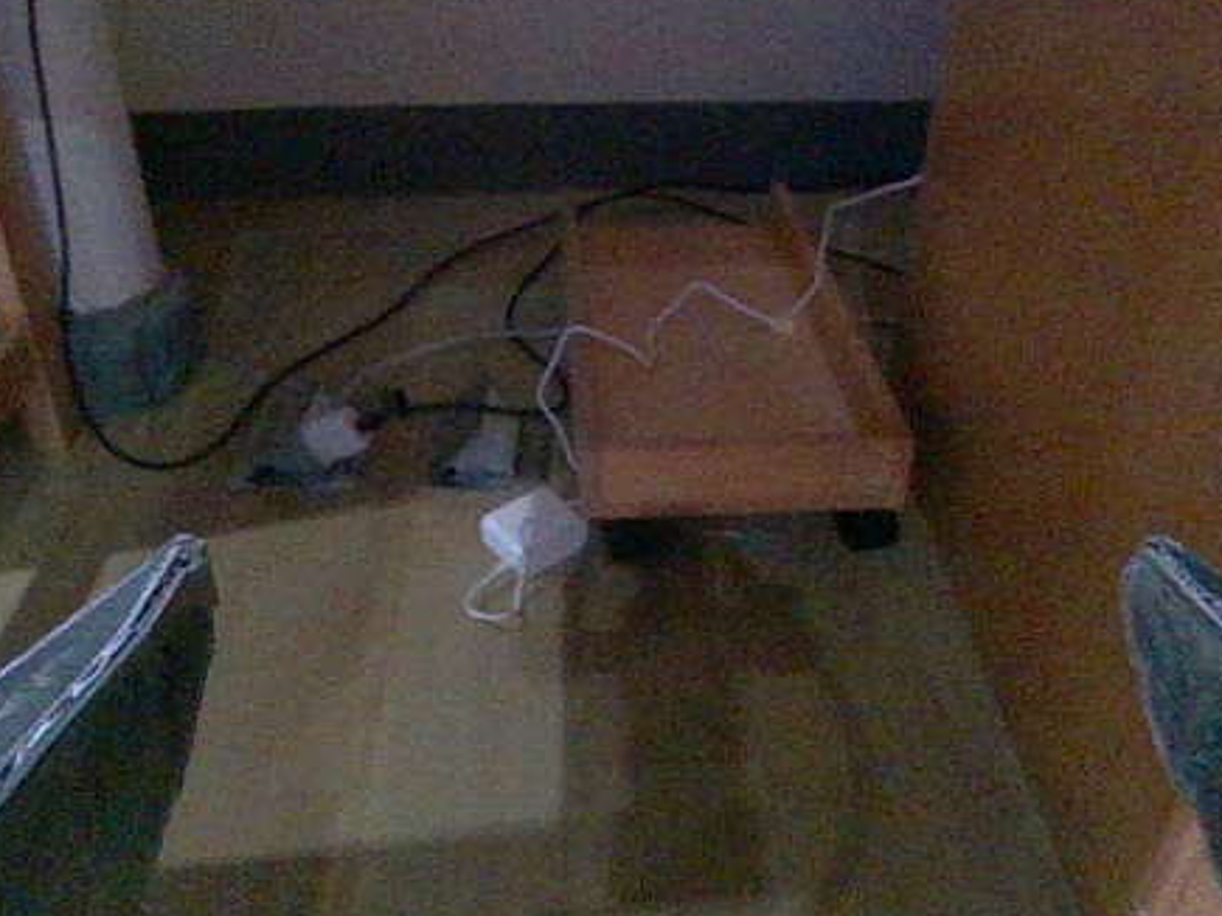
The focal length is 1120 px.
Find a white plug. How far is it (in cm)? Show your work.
Pixel: (532, 532)
Edge pixels: (465, 603), (566, 498)
Size in pixels = sqrt((566 - 465)**2 + (603 - 498)**2) = 146 px
Physical size ~ 11.8 cm
Distance = focal length * physical size / size in pixels = 1120 * 11.8 / 146 = 90.5 cm
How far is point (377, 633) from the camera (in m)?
0.80
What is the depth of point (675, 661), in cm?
78.1
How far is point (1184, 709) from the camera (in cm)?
9.1
